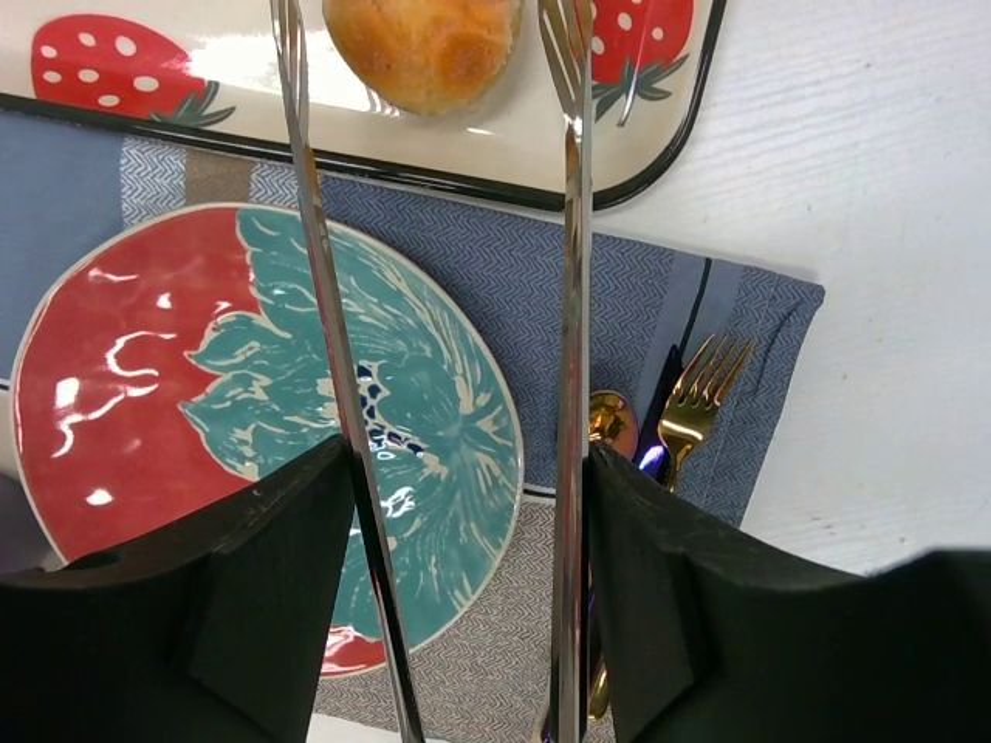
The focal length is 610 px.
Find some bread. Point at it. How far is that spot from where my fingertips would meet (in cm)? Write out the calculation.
Where the fingertips would meet: pixel (467, 449), depth ≈ 14.9 cm
Bread: pixel (428, 54), depth ≈ 19.8 cm
Ahead = object depth − fingertip depth = 19.8 − 14.9 = 4.9 cm
Right of the fingertips ≈ -1.5 cm
Down from the fingertips ≈ -12.4 cm
Distance = √(ahead² + right² + down²) = √(4.9² + (-1.5)² + (-12.4)²) = 13.4 cm
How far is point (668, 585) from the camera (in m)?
0.073
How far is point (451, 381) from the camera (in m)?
0.250
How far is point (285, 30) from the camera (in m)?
0.227
